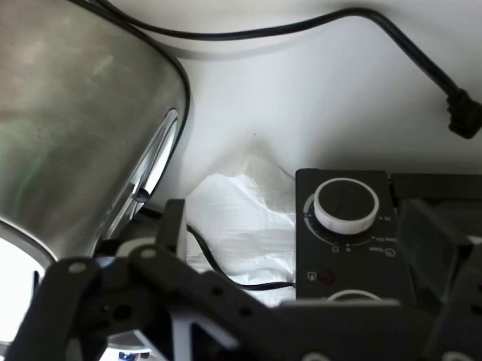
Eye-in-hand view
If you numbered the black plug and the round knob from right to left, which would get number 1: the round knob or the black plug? The black plug
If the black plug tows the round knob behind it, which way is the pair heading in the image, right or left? Right
